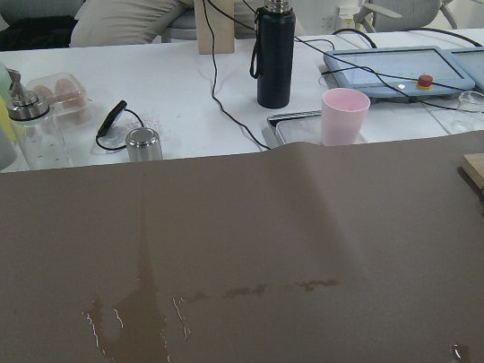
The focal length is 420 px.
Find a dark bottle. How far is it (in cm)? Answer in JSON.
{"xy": [276, 18], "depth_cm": 76.7}
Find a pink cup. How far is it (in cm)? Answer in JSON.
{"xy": [344, 105], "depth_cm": 67.1}
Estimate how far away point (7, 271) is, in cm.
43.0
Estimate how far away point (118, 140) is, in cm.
78.3
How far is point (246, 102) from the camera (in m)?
0.902
